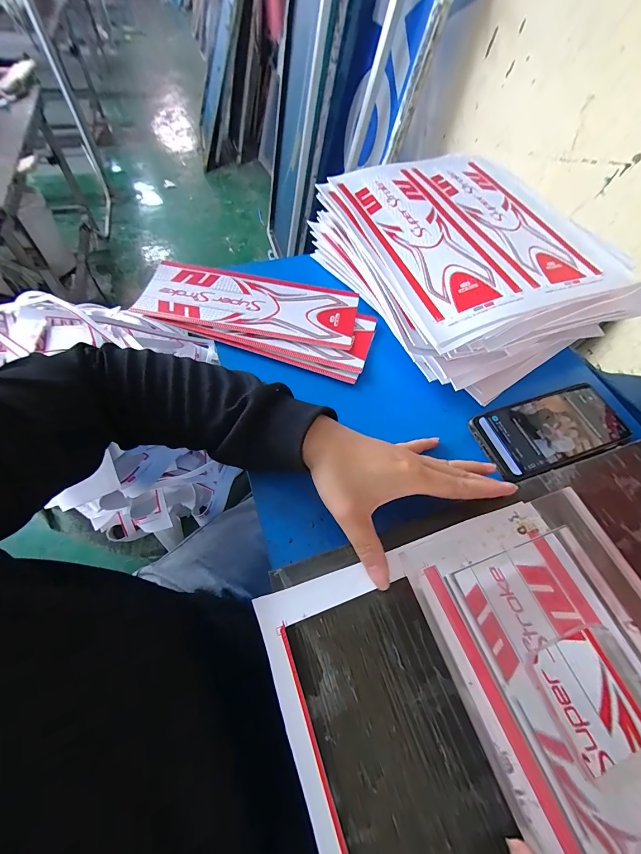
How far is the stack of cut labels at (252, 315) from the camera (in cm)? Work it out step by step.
Opposite edges: (153, 273), (371, 344)
True span parallel to the image plane ≈ 28.3 cm
Apparent span = √((371 - 153)² + (344 - 273)²) = 229 px
Focal length ≈ 340 px
Depth = focal length × true span / apparent span = 340 × 28.3 / 229 = 42.0 cm
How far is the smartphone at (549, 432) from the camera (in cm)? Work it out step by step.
Opposite edges: (484, 452), (614, 412)
True span parallel to the image plane ≈ 14.3 cm
Apparent span = √((614 - 484)² + (452 - 412)²) = 136 px
Depth = focal length × true span / apparent span = 340 × 14.3 / 136 = 35.8 cm
